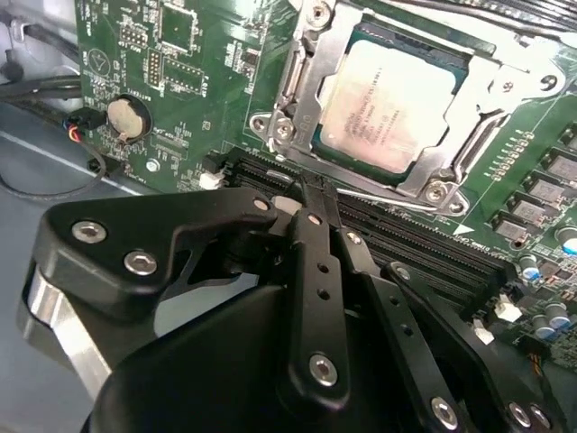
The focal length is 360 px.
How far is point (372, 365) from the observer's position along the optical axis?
78 millimetres

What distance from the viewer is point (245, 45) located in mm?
145

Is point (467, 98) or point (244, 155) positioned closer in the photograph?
point (467, 98)

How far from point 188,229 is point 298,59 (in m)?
0.08

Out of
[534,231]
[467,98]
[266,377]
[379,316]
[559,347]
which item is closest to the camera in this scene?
[266,377]

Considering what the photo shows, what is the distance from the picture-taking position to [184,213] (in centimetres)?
9.0

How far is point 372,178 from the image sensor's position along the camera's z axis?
0.16m

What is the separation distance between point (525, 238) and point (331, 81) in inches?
4.20

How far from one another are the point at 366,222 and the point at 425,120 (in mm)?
56

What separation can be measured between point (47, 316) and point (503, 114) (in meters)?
0.15

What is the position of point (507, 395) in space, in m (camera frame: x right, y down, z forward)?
(0.050, 0.041, 0.080)

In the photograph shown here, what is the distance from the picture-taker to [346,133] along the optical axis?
14.4 cm

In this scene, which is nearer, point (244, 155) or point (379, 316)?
point (379, 316)

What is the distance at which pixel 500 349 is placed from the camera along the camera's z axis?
18.7 centimetres

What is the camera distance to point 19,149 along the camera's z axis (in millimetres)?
201

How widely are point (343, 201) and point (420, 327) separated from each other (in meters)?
0.08

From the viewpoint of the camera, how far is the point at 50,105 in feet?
0.70

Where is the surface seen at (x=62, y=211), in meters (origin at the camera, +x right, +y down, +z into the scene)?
(-0.045, -0.001, 0.071)

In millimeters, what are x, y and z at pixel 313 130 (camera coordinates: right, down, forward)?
(11, -35, 148)

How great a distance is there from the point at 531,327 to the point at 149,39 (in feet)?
0.75

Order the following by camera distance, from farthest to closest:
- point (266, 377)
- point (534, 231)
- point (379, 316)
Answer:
1. point (534, 231)
2. point (379, 316)
3. point (266, 377)

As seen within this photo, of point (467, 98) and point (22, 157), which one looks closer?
point (467, 98)

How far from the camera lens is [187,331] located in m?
0.07
